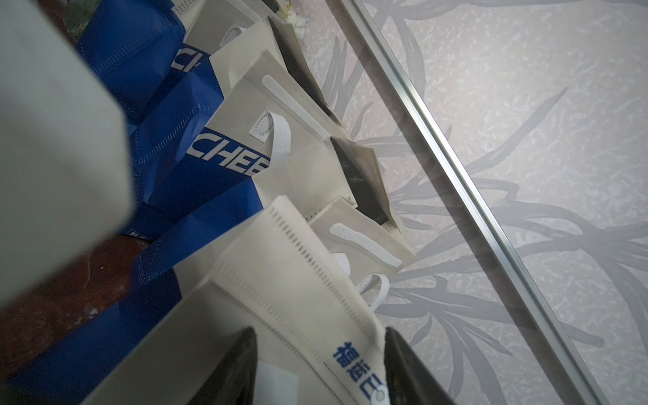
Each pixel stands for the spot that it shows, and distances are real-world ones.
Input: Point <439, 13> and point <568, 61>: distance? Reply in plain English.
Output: They're about 226 millimeters apart.
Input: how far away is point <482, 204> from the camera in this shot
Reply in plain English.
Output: Looks like 413 millimeters.
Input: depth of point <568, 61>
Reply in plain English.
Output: Somewhere near 397 millimeters.
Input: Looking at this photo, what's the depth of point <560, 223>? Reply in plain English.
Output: It's about 414 millimeters away.
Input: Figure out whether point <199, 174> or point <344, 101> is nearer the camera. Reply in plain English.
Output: That would be point <199, 174>.
